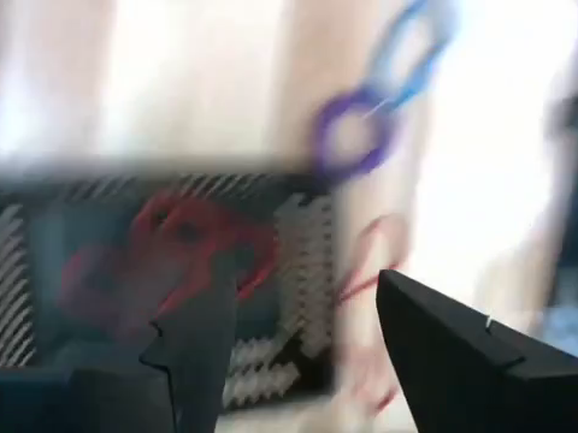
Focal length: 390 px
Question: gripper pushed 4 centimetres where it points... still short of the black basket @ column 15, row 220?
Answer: yes

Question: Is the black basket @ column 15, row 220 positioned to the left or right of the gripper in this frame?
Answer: left

